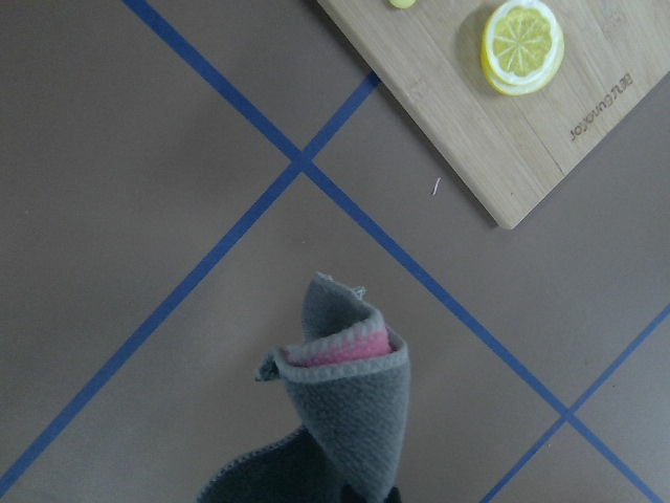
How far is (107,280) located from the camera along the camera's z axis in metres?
0.342

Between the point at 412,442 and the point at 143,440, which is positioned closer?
the point at 143,440

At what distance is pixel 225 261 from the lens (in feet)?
1.186

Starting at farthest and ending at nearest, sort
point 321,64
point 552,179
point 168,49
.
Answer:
point 552,179, point 321,64, point 168,49

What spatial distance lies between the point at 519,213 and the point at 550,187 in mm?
33

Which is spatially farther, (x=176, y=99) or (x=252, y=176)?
(x=252, y=176)

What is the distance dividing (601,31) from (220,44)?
29.0 cm

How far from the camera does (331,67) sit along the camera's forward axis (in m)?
0.342

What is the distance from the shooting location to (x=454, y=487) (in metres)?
0.498

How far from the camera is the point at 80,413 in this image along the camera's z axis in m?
0.365

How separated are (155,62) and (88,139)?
2.59 inches

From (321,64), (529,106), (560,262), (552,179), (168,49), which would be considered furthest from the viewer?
(560,262)

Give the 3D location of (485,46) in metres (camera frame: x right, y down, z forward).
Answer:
(0.103, -0.142, 0.334)

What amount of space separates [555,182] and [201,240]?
11.39 inches

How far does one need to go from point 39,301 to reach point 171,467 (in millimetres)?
172

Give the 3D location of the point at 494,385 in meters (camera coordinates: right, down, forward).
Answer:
(0.154, 0.126, 0.471)

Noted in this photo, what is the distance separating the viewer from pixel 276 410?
1.351ft

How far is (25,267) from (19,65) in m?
0.128

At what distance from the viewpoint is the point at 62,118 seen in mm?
305

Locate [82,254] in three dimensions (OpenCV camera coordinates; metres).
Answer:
(-0.173, 0.000, 0.332)

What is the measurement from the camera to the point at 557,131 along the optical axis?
391mm

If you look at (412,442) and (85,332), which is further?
(412,442)

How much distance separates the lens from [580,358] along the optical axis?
493 mm
